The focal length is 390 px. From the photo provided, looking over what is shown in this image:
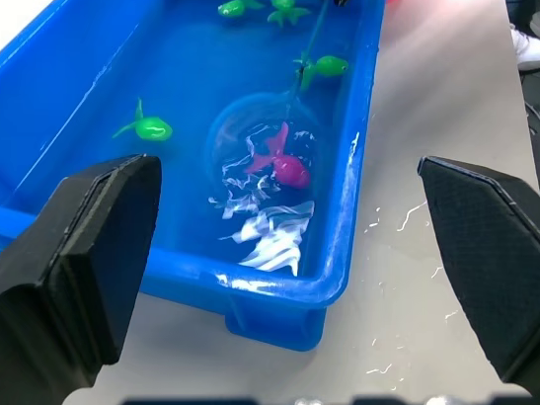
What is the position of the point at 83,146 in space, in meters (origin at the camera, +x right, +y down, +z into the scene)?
(-0.114, -0.034, 0.235)

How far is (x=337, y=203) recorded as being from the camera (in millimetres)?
152

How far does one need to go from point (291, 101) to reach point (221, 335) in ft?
0.498

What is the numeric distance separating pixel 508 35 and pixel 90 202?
385mm

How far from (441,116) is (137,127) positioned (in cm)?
21.0

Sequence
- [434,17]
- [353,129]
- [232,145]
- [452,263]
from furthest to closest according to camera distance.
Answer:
[434,17] → [232,145] → [353,129] → [452,263]

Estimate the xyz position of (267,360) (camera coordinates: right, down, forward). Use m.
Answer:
(-0.002, 0.076, 0.189)

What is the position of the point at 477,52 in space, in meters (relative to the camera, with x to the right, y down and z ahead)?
(0.174, -0.126, 0.318)

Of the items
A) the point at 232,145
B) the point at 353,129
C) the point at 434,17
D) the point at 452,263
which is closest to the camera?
the point at 452,263

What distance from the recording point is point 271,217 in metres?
0.209

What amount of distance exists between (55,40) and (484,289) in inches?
9.61

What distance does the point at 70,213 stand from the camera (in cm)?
6.3

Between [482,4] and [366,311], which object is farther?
[482,4]

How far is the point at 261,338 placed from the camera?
191mm

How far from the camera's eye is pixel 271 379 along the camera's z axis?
185 mm

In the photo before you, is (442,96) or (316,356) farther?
(442,96)

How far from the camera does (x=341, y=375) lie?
7.29 inches

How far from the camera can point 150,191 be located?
0.088 meters

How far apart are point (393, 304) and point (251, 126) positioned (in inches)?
5.18

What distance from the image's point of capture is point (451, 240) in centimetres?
8.7

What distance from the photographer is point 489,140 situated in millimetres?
265
